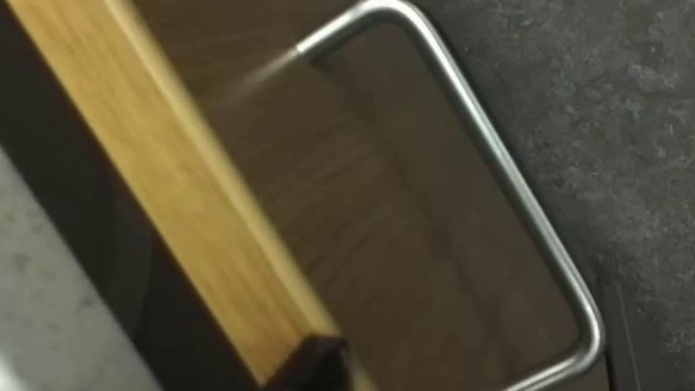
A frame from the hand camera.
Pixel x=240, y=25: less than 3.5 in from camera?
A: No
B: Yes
A
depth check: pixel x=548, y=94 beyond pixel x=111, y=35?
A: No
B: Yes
B
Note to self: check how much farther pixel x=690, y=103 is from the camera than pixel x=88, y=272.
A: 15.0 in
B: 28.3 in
B
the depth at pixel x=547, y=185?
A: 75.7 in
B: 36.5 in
B
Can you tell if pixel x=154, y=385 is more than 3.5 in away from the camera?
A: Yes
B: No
A
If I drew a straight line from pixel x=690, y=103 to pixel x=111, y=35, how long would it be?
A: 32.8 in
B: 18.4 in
A
